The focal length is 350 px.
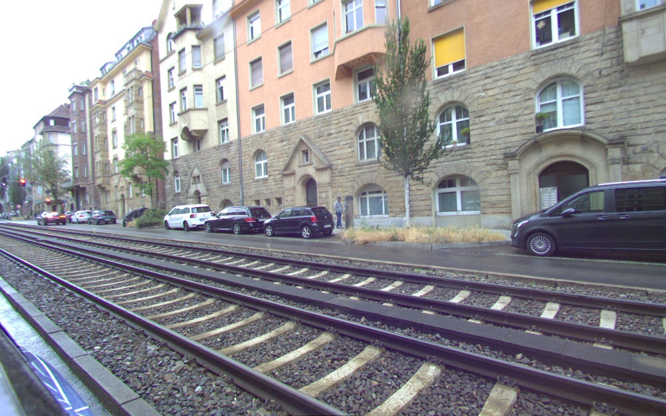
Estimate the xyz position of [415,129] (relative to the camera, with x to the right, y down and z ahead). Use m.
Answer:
(3.08, -2.64, 12.19)

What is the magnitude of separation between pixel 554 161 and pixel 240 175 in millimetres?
19991

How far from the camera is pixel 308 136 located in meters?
21.5

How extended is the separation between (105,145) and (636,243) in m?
52.7

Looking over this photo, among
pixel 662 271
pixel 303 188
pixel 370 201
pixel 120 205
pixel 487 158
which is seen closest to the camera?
pixel 662 271

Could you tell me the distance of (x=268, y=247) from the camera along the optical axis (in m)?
12.8

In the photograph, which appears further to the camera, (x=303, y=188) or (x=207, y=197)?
(x=207, y=197)

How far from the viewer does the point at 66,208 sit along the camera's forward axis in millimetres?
66666

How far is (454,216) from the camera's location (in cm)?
1609

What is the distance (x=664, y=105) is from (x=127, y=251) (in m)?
18.9

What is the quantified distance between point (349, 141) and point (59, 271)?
14.1 metres

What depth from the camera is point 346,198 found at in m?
19.6

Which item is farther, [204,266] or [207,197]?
[207,197]

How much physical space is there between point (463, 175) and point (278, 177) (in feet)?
40.1

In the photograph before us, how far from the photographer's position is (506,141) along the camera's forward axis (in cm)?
1419

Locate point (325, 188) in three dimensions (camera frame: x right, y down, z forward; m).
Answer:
(-0.15, -1.03, 20.38)

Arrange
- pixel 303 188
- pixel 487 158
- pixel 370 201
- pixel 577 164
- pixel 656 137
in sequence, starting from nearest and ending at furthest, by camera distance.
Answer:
pixel 656 137, pixel 577 164, pixel 487 158, pixel 370 201, pixel 303 188

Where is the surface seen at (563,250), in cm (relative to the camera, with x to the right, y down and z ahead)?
(626, 113, 918)

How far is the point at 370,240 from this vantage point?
1296cm

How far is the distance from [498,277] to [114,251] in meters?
15.5

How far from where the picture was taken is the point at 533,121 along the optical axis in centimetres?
1358

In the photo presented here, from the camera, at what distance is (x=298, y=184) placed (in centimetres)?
2224

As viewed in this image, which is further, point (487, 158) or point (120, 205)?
point (120, 205)
